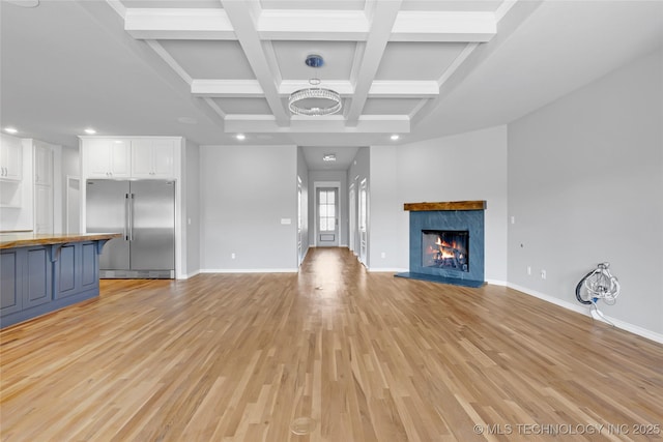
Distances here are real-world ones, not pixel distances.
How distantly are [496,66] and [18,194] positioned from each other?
8317mm

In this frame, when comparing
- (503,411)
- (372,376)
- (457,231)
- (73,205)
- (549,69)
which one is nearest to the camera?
(503,411)

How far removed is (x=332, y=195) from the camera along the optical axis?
11.7 metres

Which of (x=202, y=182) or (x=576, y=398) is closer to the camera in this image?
(x=576, y=398)

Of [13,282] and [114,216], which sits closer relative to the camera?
[13,282]

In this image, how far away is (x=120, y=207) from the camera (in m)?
5.62

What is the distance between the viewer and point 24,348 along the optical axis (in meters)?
2.63

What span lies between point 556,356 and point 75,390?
356 centimetres

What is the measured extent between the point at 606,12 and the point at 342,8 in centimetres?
203

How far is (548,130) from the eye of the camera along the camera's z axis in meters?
4.12

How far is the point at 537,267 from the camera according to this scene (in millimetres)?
4363

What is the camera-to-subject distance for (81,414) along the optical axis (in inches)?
68.2

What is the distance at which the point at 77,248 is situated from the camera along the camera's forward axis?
399 cm

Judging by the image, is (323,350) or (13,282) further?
(13,282)

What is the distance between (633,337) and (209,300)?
4723mm

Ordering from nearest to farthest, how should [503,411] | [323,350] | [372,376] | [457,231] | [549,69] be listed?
1. [503,411]
2. [372,376]
3. [323,350]
4. [549,69]
5. [457,231]

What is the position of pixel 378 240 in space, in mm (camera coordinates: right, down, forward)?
(1003, 419, 6387)

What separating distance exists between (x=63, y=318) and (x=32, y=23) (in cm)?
295

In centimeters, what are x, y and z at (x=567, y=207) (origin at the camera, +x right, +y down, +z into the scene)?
(303, -17, 385)

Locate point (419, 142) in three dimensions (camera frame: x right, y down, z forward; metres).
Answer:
(1.77, -1.59, 6.07)

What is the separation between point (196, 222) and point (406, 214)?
433cm

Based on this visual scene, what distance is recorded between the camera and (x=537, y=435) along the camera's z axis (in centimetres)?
156

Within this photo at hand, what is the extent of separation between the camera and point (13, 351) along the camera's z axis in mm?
2566
